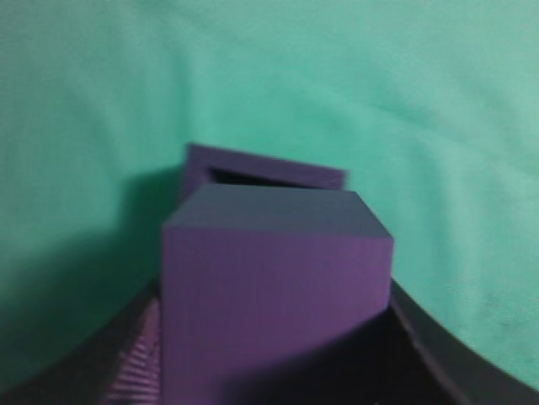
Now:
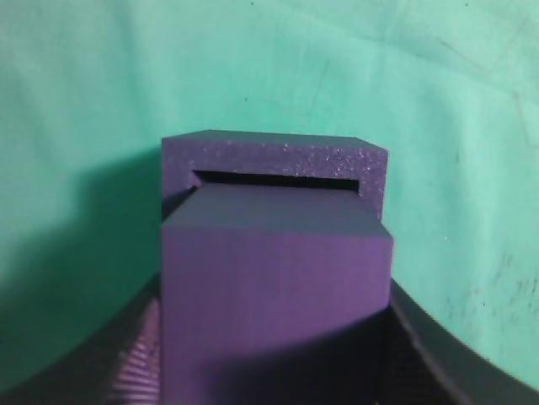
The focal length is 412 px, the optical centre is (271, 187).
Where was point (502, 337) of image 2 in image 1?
hidden
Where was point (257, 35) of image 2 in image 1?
[280, 99]
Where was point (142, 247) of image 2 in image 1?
hidden
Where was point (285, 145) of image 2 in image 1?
[283, 172]
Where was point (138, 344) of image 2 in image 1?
on the gripper
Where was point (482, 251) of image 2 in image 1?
[466, 291]
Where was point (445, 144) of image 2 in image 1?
[432, 193]
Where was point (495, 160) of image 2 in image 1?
[476, 209]
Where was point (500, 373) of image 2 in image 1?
on the gripper
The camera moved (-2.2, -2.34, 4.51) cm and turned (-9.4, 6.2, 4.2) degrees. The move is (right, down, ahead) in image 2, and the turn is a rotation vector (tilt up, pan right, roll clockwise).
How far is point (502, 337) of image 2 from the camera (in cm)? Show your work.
In image 1: hidden, so can't triangulate
Depth ≈ 24.1 cm
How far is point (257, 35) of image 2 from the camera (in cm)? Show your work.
In image 1: (280, 99)
Lens distortion: small
Corrected for the turn = (280, 99) rotated by (9.4, -6.2, -4.2) degrees = (225, 26)
Parallax in x = 225 − 257 = -32 px
Pixels from centre = 225 − 271 = -46 px
Depth = (focal length × move right − pixels from centre × move ahead) / parallax = (412 × (-2.2) − (-46) × 4.51) / (-32) = (-906.4 − (-207.46)) / (-32) = -698.94 / (-32) = 21.8 cm
